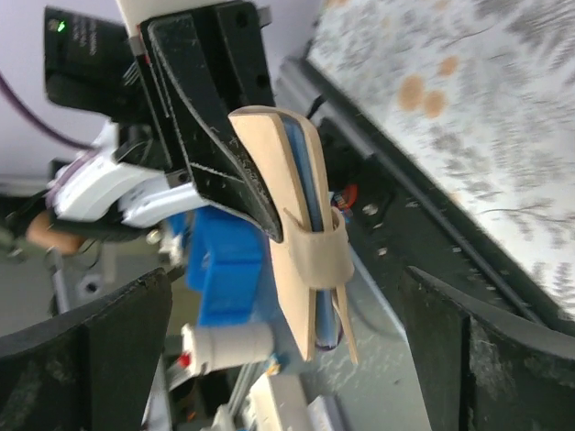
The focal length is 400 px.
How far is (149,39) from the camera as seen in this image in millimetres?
197

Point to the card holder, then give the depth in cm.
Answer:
[298, 226], 14.4 cm

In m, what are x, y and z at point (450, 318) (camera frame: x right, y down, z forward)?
(0.042, 0.026, 0.101)

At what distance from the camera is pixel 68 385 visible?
0.256ft

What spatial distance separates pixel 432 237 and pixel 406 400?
0.19m

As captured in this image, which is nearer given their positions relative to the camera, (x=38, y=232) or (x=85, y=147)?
(x=85, y=147)

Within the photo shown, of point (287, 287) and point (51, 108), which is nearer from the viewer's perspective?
point (287, 287)

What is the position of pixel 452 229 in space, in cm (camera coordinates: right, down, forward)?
(16.6, 1.4, 39.7)

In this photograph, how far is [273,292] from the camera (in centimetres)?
77.8

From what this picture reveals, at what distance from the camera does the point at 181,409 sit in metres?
2.23

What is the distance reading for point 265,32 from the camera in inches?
27.85

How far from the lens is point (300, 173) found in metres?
0.14

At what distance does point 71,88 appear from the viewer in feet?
0.84

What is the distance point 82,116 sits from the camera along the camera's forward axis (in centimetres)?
68.8

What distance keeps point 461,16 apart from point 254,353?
0.64m

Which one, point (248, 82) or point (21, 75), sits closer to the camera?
point (248, 82)

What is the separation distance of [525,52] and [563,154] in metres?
0.10

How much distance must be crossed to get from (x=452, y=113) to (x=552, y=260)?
170 millimetres
